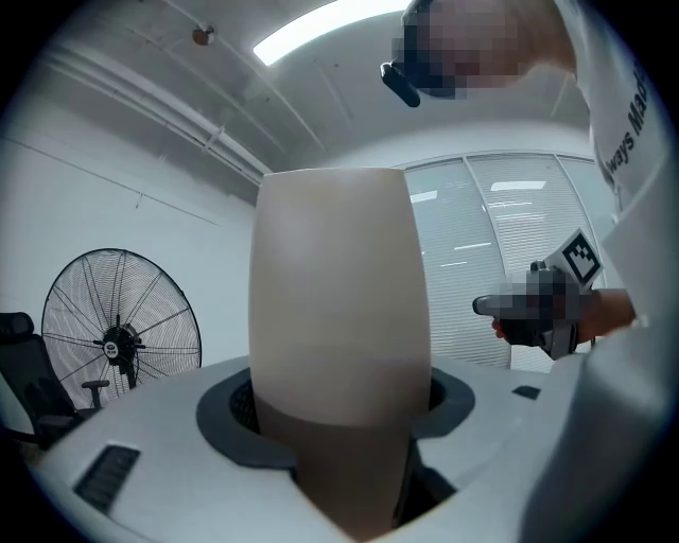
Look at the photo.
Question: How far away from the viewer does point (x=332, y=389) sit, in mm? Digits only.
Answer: 64

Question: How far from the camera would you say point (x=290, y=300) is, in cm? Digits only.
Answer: 6.8

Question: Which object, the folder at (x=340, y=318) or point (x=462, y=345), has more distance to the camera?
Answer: point (x=462, y=345)

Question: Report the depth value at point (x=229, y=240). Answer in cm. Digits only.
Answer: 172.4

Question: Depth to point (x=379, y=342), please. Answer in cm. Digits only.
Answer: 6.5

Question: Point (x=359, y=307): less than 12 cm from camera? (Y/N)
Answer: Y

